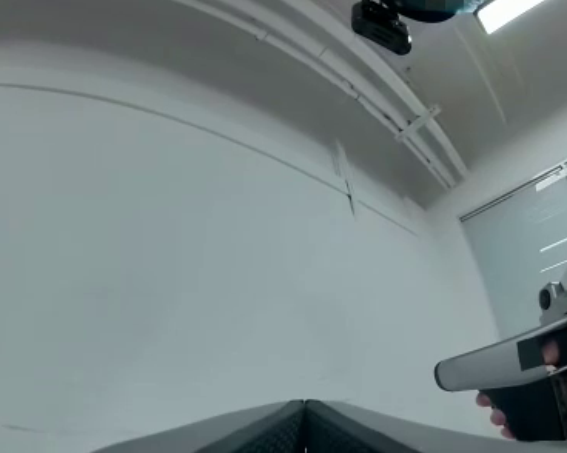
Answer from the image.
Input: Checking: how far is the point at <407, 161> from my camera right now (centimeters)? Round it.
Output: roughly 251 cm
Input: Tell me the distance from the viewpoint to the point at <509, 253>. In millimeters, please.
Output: roughly 1417 mm
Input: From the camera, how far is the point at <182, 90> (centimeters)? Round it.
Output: roughly 116 cm
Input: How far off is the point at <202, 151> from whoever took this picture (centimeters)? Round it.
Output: roughly 93 cm
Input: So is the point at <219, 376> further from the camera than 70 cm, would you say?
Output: no
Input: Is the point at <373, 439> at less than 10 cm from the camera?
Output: yes
